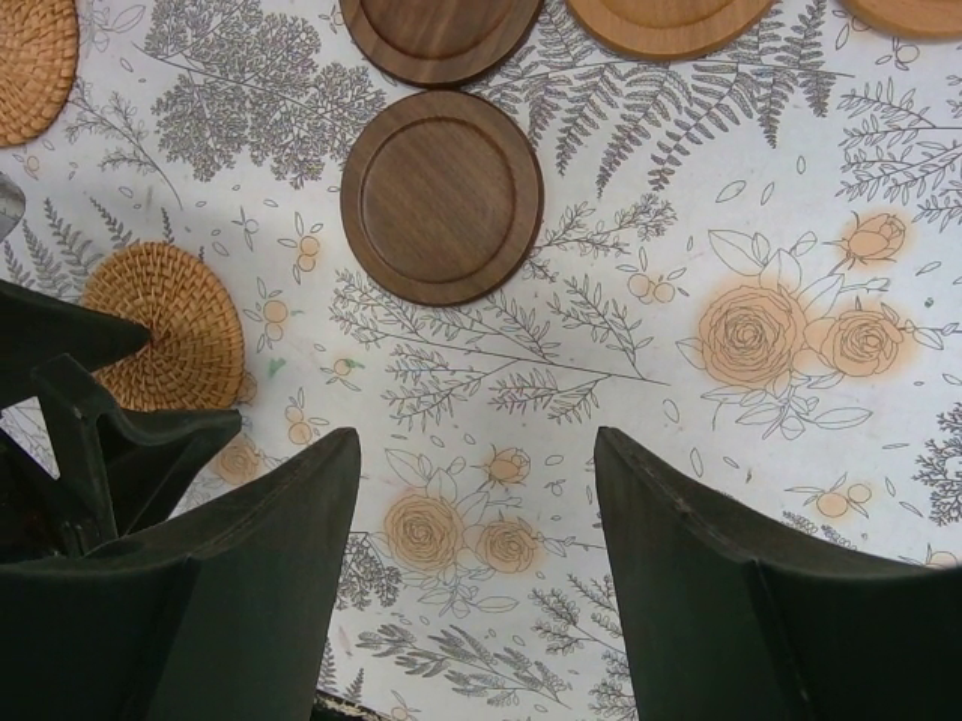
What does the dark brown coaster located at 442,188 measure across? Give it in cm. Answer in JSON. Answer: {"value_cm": 8.8}
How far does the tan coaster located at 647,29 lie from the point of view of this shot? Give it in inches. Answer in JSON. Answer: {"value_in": 8.7}
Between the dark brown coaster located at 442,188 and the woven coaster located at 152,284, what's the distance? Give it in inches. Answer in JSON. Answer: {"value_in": 6.2}
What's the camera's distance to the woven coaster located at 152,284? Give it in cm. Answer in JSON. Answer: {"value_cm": 29.2}
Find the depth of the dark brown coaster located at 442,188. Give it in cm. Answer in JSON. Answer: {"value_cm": 25.0}
